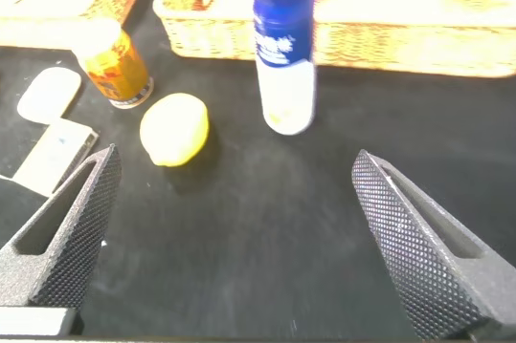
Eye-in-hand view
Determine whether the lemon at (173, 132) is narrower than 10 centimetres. yes
